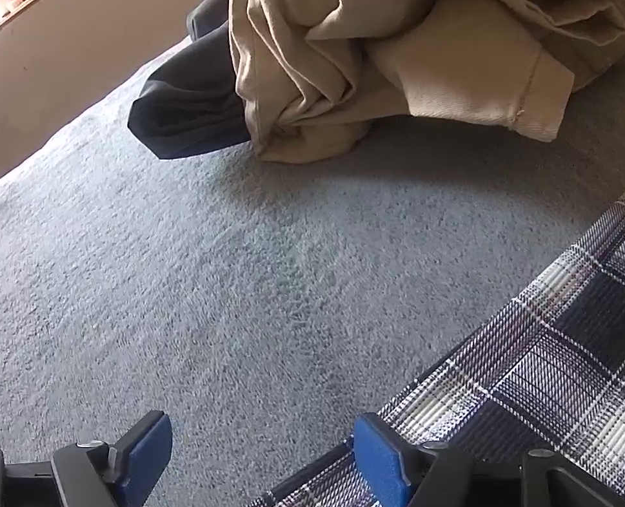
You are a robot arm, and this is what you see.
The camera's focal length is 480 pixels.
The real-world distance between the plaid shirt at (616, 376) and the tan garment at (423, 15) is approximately 6.2 inches.
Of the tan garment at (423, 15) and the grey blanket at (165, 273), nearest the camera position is the tan garment.
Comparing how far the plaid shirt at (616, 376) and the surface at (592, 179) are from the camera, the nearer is the plaid shirt at (616, 376).
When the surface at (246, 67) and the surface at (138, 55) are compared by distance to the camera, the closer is the surface at (246, 67).
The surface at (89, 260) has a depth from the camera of 10.4 inches.
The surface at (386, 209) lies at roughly 8.3 inches from the camera.
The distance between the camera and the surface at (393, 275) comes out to 7.3 inches.
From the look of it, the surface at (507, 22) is 6.6 inches from the camera.
